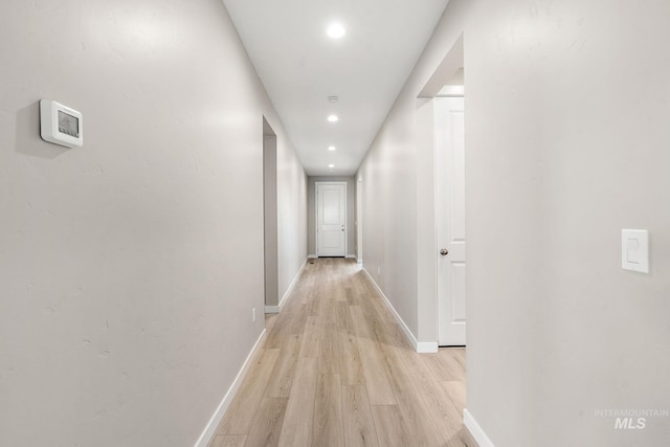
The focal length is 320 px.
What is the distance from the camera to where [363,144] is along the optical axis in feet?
18.8

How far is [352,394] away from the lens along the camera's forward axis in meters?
2.09

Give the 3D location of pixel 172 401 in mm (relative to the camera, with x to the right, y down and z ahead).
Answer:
(-659, 720, 1283)

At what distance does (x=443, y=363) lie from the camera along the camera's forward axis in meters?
2.55

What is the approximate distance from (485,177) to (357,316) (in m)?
2.67

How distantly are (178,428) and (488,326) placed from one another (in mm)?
1450

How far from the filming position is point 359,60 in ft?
8.68

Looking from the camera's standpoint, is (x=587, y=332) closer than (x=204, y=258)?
Yes

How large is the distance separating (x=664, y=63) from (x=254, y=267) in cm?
262

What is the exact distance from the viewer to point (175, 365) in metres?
1.32

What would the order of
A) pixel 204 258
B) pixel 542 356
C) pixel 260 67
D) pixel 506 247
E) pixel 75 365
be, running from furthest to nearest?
pixel 260 67
pixel 204 258
pixel 506 247
pixel 542 356
pixel 75 365

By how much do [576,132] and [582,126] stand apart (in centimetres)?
3

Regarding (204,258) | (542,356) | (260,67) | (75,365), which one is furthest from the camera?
(260,67)

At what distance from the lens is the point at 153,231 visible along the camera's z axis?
1167 mm

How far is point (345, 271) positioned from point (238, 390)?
16.5ft

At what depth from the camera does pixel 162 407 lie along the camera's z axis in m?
1.21

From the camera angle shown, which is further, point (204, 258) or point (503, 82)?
point (204, 258)

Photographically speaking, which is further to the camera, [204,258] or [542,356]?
[204,258]

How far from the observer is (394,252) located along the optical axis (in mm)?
3799

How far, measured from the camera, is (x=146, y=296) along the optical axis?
3.68 ft

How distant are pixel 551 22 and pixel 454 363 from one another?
234cm

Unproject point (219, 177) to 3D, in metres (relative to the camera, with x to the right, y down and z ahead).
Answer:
(-0.68, -0.27, 1.87)

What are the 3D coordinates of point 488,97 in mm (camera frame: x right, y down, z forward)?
(725, -594, 1499)
